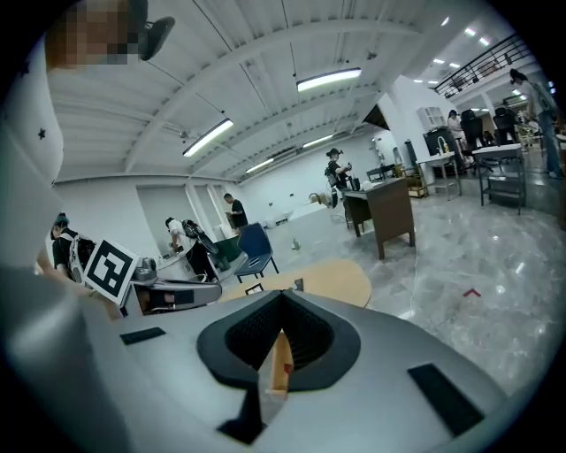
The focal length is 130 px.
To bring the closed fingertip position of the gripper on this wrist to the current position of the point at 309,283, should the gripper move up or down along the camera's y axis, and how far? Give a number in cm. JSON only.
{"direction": "down", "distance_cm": 27.9}

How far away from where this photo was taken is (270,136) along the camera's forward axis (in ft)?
11.593

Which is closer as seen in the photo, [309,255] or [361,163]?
[309,255]

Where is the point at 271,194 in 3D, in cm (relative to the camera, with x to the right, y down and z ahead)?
(-35.7, -120.0, 494.9)

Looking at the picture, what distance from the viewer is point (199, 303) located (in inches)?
5.79

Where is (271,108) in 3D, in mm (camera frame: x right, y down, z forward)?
(-180, -2497, 2284)

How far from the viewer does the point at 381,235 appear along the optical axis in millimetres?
1141

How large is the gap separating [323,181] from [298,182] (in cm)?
89.3

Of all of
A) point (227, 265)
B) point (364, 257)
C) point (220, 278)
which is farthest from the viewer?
point (227, 265)

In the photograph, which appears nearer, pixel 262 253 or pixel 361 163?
pixel 262 253

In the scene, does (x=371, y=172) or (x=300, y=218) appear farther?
(x=371, y=172)

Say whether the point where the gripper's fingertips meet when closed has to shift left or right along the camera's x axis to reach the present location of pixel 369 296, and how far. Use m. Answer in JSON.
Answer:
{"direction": "right", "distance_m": 0.377}

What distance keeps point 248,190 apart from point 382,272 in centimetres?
495.9

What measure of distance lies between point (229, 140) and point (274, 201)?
8.636ft

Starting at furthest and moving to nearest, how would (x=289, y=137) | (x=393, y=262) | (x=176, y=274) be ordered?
(x=289, y=137) → (x=176, y=274) → (x=393, y=262)

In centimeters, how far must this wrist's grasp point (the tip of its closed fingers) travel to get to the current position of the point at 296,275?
80.5

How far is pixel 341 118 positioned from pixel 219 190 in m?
5.079

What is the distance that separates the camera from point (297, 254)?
228.0 centimetres

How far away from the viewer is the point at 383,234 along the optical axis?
44.63 inches

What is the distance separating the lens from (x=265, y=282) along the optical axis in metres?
0.910

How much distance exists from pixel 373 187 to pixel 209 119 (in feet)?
9.198

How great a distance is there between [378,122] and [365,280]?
17.083 feet

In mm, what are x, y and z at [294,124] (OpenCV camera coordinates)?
(412, -2892, 3241)

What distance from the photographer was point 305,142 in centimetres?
426.2

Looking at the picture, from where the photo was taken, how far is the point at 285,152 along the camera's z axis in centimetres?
450.2

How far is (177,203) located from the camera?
3.126 m

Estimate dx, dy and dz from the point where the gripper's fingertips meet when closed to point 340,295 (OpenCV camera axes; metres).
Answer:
(0.280, 0.269, 0.434)
